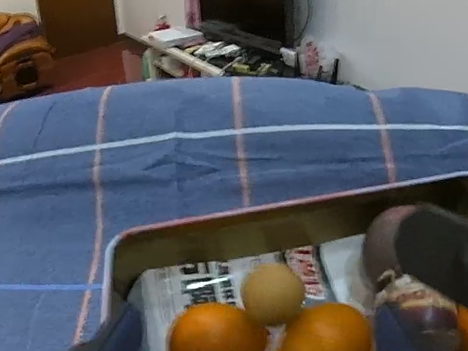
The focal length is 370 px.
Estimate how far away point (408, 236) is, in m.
0.089
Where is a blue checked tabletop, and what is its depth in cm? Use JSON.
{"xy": [30, 191], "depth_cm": 20.5}
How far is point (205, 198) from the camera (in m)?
0.207
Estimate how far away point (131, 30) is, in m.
3.450
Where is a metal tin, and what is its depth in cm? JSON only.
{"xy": [207, 222], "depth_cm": 15.5}
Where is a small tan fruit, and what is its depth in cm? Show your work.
Location: (272, 295)
Edges: (248, 272), (296, 316)
Apparent span = sqrt((296 - 248)^2 + (316 - 272)^2) = 65 px
Actual span: about 2.5 cm
Distance = focal length * actual span / apparent span = 370 * 2.5 / 65 = 14.2 cm
